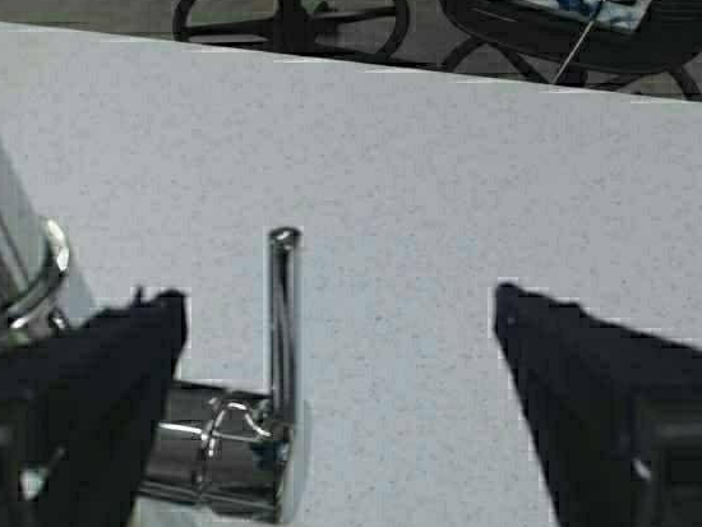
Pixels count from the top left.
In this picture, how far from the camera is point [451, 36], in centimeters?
193.4 centimeters from the camera.

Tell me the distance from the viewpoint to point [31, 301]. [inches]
Looks like 7.1 inches.

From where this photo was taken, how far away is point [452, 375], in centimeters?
The camera is 46.0 centimeters from point [452, 375].

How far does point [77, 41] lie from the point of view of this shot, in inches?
About 25.9 inches from the camera.

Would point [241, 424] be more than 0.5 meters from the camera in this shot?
no

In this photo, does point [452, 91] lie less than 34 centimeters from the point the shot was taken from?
no

